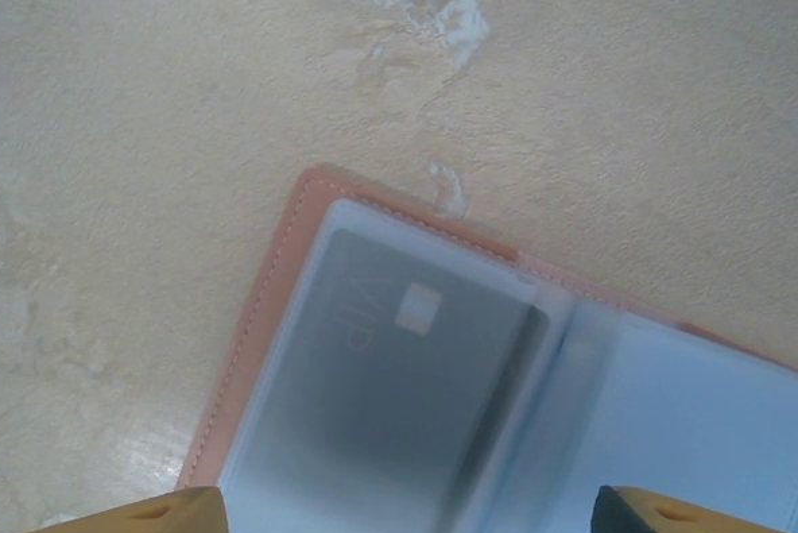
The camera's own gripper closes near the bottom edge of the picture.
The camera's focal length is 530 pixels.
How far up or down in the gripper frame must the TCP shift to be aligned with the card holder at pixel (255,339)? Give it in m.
up: 0.005 m
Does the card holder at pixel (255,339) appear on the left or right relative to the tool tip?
left
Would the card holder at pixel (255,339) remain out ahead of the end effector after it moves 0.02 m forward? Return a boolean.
true
